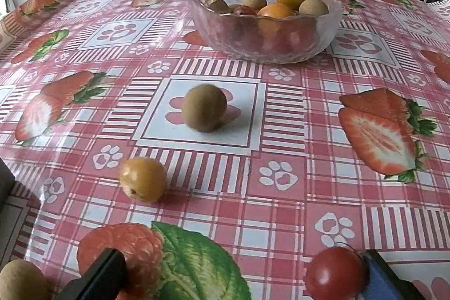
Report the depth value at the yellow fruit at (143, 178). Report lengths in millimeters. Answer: Approx. 122 millimeters
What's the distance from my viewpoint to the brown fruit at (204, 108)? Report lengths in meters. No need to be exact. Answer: Approx. 0.15 meters
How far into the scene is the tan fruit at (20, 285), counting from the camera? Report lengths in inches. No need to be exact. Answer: Approx. 3 inches
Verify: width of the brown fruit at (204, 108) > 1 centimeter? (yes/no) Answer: Yes
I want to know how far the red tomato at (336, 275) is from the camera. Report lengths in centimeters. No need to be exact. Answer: Approx. 9 centimeters
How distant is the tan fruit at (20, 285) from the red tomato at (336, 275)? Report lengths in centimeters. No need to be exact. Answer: Approx. 13 centimeters
